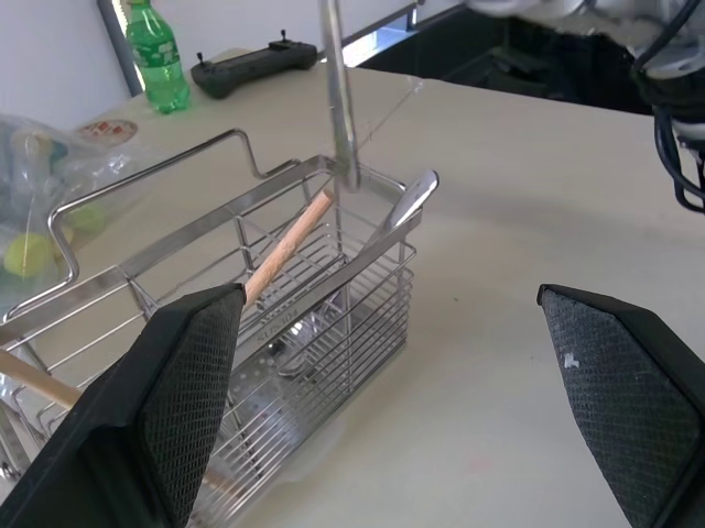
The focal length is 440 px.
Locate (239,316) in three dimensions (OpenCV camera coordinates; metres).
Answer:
(-0.026, 0.012, 0.102)

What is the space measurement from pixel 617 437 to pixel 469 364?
0.251 m

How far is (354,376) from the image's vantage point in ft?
1.023

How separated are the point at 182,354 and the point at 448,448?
0.247 m

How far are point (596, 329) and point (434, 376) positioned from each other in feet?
0.793

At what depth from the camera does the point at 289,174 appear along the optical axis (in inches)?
10.07

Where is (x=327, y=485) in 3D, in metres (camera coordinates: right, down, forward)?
(-0.014, 0.133, 0.261)

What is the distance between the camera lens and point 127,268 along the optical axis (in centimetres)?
21.4

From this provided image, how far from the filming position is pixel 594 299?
85 millimetres

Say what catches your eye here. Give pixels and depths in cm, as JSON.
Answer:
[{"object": "wooden chopsticks", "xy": [289, 243], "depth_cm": 13.9}]

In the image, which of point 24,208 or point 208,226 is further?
point 24,208

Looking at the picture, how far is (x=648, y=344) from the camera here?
0.068m

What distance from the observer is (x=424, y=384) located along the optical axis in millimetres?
307

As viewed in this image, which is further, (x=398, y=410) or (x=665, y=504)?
(x=398, y=410)

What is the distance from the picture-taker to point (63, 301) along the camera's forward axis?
195mm

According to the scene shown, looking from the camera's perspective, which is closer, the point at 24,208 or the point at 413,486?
the point at 413,486

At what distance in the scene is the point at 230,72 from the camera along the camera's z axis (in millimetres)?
677
